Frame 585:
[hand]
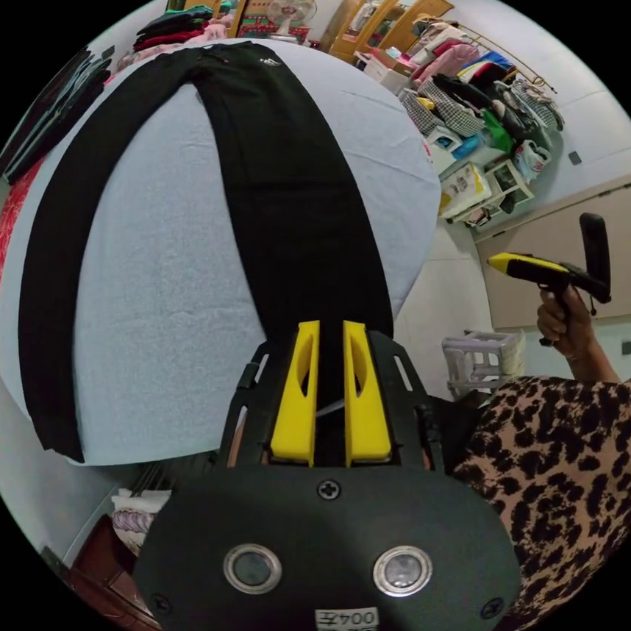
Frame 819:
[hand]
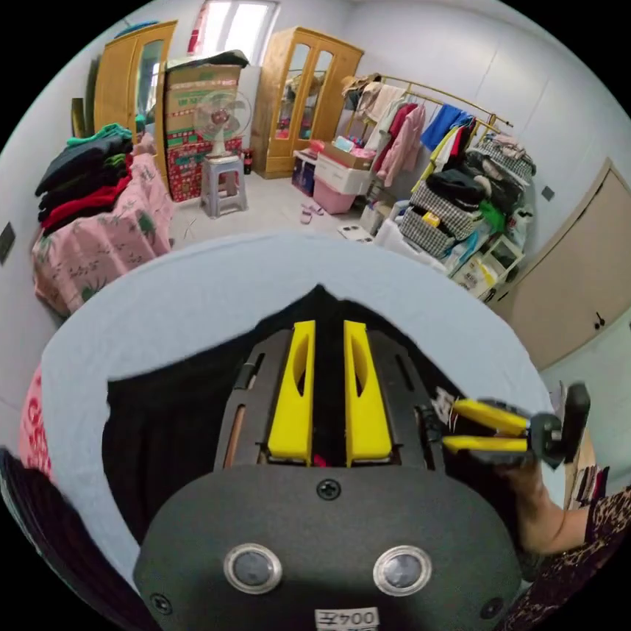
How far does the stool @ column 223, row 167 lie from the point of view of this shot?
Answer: 1.2 m.
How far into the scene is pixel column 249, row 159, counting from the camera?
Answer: 1.9 m.
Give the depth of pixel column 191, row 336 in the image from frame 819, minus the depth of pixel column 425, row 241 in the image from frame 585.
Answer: -0.1 m.
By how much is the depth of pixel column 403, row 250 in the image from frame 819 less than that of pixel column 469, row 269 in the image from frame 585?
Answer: 0.4 m.
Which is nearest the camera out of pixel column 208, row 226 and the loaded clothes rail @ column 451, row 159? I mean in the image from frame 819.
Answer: The loaded clothes rail @ column 451, row 159.
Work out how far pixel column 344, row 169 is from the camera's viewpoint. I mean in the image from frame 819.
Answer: 1.4 m.
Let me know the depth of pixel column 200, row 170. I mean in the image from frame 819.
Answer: 1.4 m.
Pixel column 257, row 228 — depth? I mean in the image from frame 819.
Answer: 1.5 m.
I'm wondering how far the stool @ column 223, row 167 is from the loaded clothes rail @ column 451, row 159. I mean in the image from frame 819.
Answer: 1.5 m.
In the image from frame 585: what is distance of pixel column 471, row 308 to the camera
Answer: 1.4 m.
